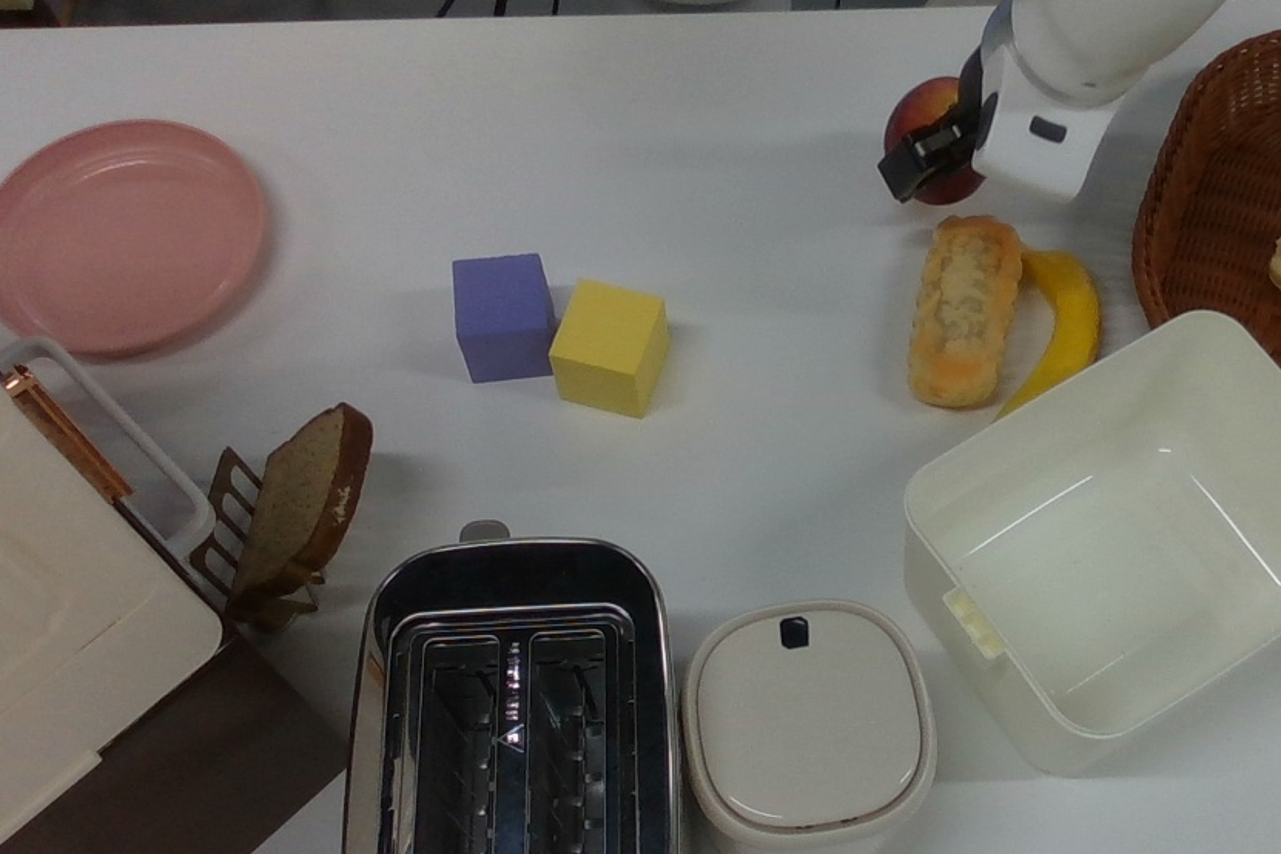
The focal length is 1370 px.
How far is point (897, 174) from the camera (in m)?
0.93
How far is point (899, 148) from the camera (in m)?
0.89
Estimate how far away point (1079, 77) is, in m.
0.76
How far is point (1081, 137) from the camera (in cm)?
79.3
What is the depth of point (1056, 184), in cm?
79.6
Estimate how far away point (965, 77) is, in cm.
85.1
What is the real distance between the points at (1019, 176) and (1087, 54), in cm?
8.3
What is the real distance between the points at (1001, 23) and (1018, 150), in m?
0.07
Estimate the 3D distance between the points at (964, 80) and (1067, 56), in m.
0.12
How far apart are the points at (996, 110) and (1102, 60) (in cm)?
7.2
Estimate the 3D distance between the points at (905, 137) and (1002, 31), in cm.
11.5
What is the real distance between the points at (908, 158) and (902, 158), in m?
0.01
